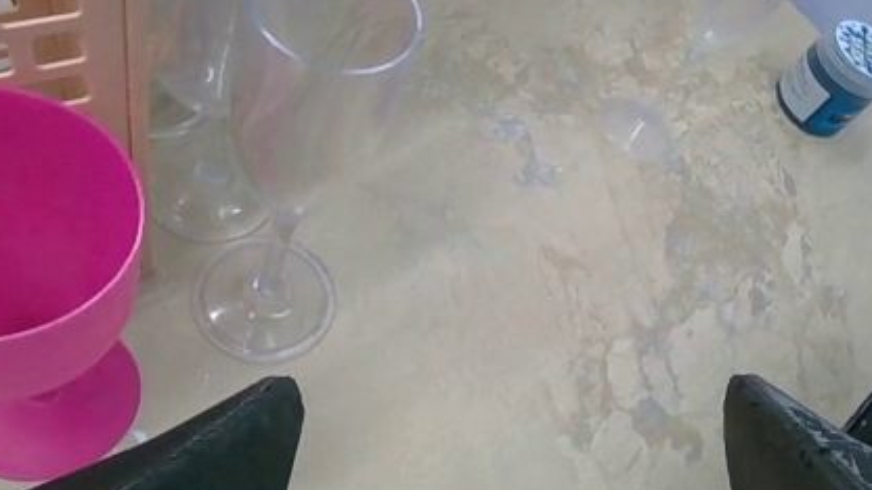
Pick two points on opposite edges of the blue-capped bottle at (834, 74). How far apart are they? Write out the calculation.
True span ≈ 6.1 cm
Opposite edges: (811, 48), (863, 108)
Span in the image = √((863 − 811)² + (108 − 48)²) = 79 px
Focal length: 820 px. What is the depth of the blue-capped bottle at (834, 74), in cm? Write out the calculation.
Distance = focal length × true span ÷ span in the image = 820 × 6.1 ÷ 79 = 63.3 cm
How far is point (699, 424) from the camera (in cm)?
48.1
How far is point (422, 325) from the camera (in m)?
0.44
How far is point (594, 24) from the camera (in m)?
0.61
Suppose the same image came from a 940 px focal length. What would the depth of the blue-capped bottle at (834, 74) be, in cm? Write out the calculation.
Distance = focal length × true span ÷ span in the image = 940 × 6.1 ÷ 79 = 72.6 cm
